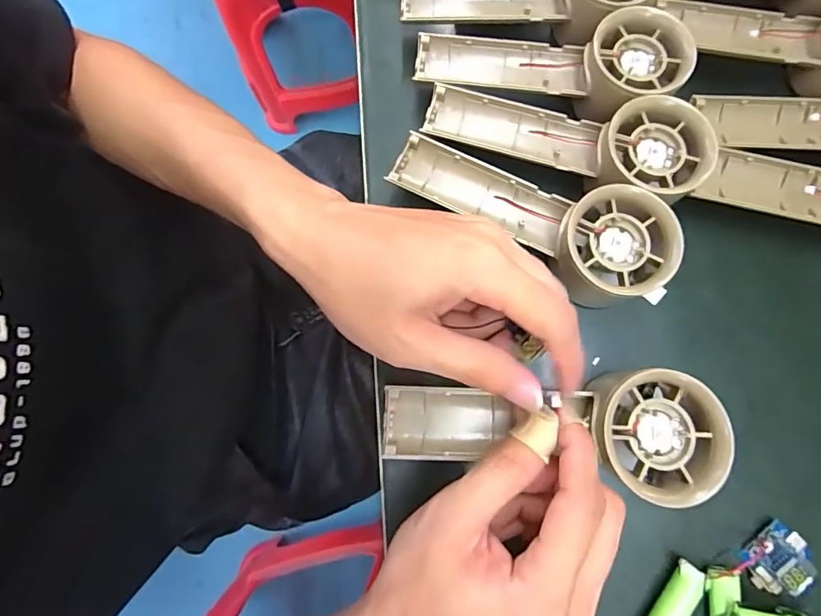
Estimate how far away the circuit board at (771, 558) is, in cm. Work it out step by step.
Opposite edges: (753, 536), (807, 590)
Real size ≈ 3.9 cm
Apparent size = √((807 - 753)² + (590 - 536)²) = 76 px
Focal length ≈ 470 px
Depth = focal length · real size / apparent size = 470 · 3.9 / 76 = 24.1 cm
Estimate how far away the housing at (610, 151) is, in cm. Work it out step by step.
Opposite edges: (432, 89), (716, 161)
Real size ≈ 16.1 cm
Apparent size = √((716 - 432)² + (161 - 89)²) = 293 px
Depth = focal length · real size / apparent size = 470 · 16.1 / 293 = 25.8 cm
